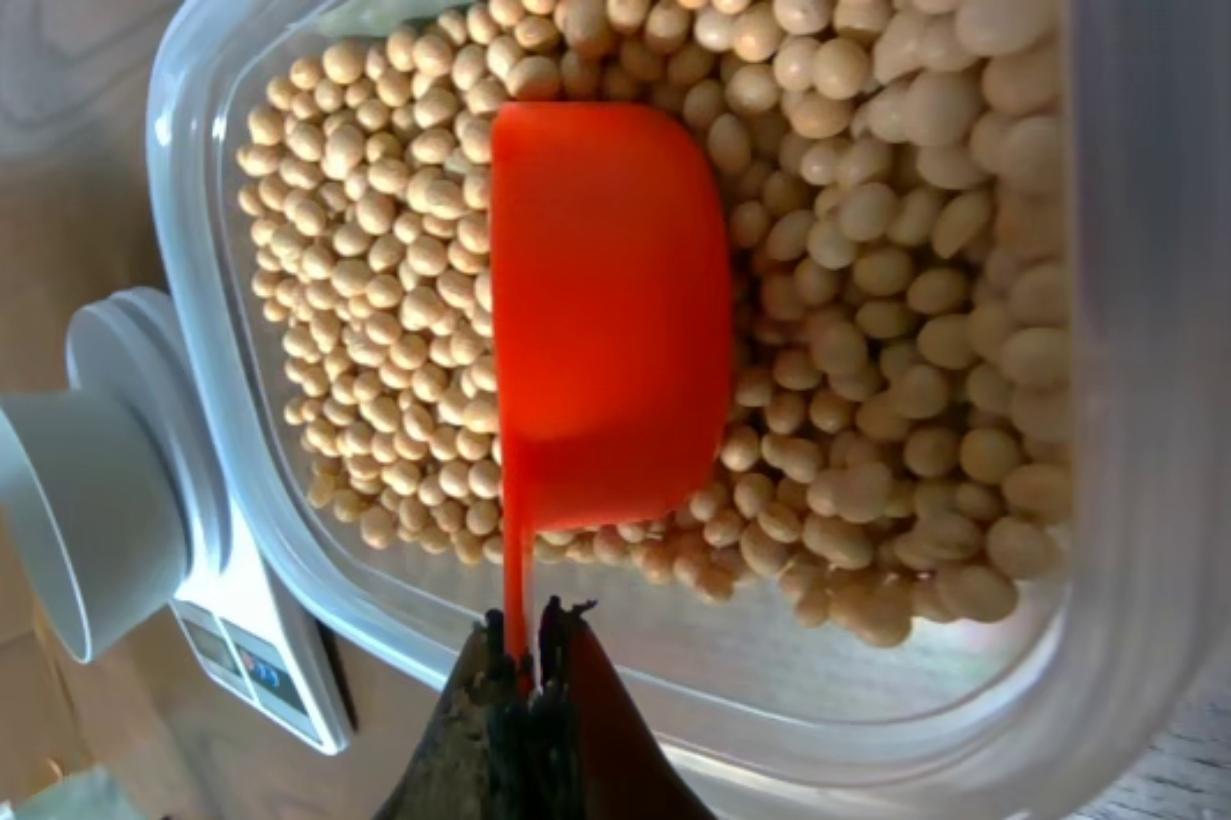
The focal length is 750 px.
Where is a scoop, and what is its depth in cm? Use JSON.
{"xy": [613, 299], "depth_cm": 9.2}
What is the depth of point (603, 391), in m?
0.094
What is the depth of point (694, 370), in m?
0.095
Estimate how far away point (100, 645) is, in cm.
29.3
